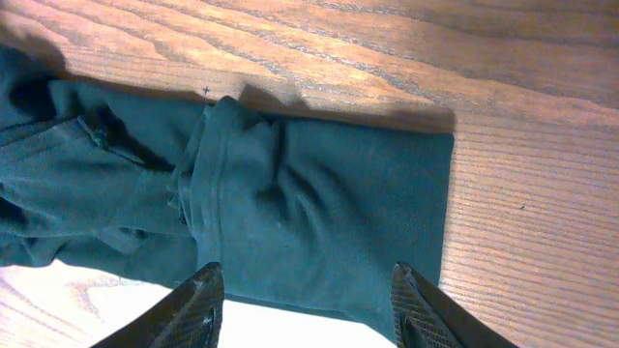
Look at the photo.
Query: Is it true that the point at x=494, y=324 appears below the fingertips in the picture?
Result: Yes.
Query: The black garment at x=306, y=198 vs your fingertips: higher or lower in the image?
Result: The black garment at x=306, y=198 is higher in the image.
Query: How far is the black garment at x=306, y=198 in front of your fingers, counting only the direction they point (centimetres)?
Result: About 11.6 cm along the axis.
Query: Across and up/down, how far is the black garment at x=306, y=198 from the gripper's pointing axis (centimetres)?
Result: It's 0.1 cm to the left and 3.4 cm down in the gripper's frame.
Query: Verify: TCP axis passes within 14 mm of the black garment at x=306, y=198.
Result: No.
